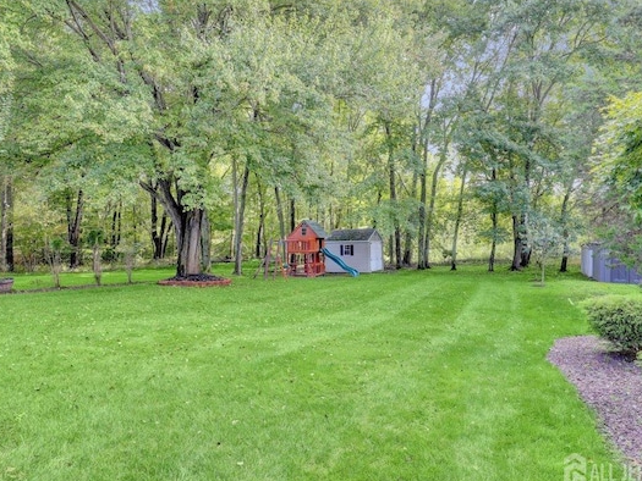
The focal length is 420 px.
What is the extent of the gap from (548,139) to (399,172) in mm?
8669

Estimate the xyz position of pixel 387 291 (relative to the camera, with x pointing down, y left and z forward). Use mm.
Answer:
(1603, -2100, 13303)

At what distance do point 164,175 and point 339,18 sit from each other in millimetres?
7311

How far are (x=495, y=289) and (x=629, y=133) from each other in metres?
10.2

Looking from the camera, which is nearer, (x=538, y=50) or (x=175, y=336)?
(x=175, y=336)

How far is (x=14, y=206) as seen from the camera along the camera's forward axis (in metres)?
21.6

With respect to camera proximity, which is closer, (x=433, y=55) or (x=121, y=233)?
(x=433, y=55)

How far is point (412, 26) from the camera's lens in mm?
17949

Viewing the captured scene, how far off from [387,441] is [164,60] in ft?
37.5

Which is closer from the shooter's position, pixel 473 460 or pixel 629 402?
pixel 473 460

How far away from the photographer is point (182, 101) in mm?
13283

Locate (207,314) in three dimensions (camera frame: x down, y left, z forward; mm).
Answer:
(1551, 2376, 8948)

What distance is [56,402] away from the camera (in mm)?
4162

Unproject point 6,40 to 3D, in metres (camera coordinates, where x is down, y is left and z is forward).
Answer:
(-4.28, 6.72, 9.26)

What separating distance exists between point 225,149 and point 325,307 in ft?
21.3

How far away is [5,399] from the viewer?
4186 mm

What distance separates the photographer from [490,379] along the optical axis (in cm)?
483

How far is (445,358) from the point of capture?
5710 mm

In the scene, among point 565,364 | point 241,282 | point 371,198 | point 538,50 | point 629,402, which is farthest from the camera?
point 371,198

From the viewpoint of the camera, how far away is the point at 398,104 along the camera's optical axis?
14036 mm

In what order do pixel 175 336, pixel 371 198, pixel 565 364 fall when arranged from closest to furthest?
pixel 565 364 < pixel 175 336 < pixel 371 198

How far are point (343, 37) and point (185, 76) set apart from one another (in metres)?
4.74

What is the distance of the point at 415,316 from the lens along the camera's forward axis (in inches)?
348
